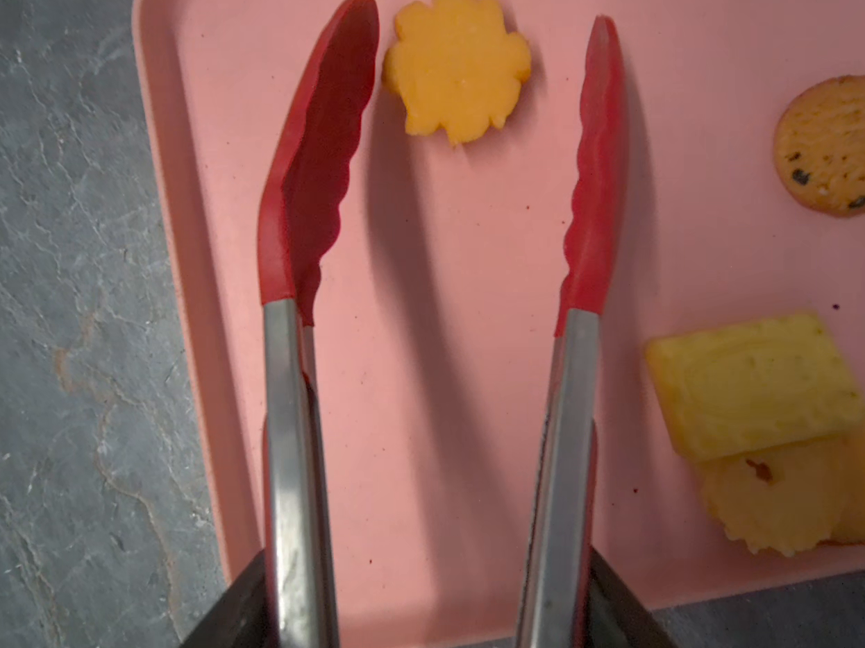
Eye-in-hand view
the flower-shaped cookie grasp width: 4.1 centimeters
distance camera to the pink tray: 15.4 centimeters
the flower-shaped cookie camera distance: 14.1 centimeters
